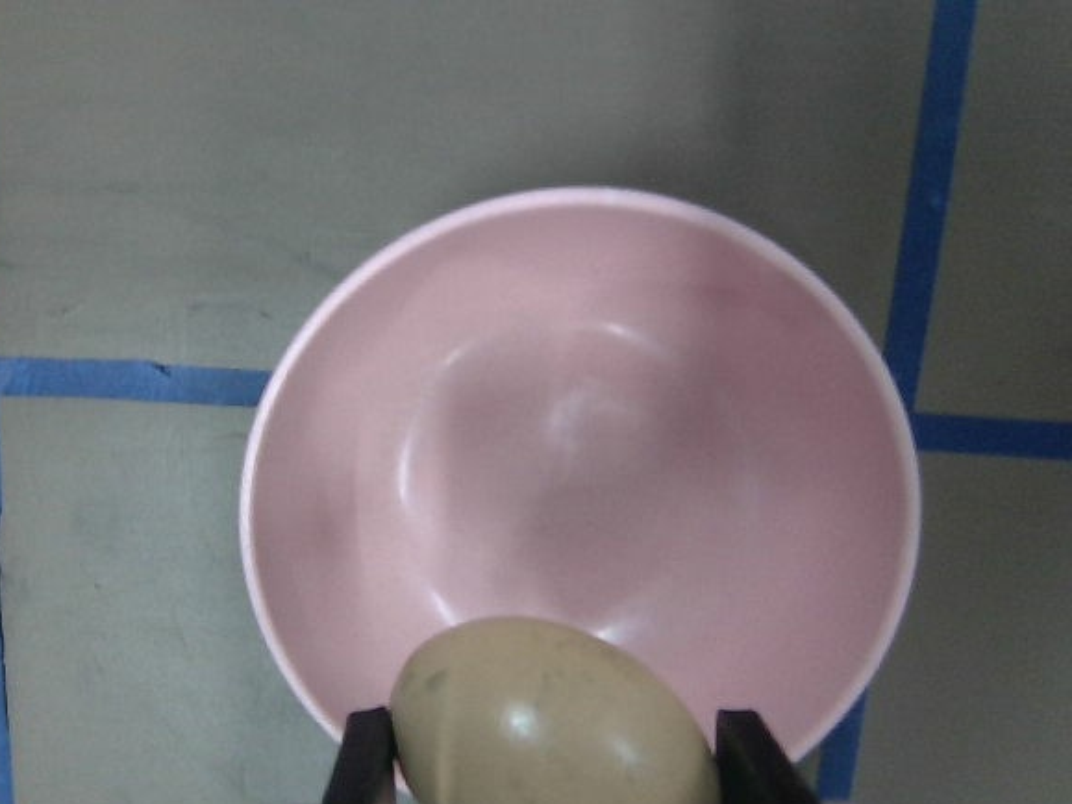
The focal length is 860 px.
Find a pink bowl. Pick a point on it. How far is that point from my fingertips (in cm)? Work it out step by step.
Where the fingertips would meet: at (550, 755), depth ≈ 16.0 cm
Pink bowl: at (584, 408), depth ≈ 21.5 cm
Ahead = object depth − fingertip depth = 21.5 − 16.0 = 5.5 cm
Right of the fingertips ≈ 1.2 cm
Down from the fingertips ≈ -6.7 cm
Straight-line distance = √(ahead² + right² + down²) = √(5.5² + 1.2² + (-6.7)²) = 8.8 cm
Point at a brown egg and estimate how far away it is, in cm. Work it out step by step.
Pixel: (547, 751)
Opposite edges: (400, 753), (710, 753)
Apparent span = 710 − 400 = 310 px
Physical span ≈ 5.4 cm
Depth = focal length × physical span ÷ apparent span = 860 × 5.4 ÷ 310 = 15.0 cm
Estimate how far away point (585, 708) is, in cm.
14.8
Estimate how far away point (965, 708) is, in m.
0.232
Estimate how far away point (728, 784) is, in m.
0.145
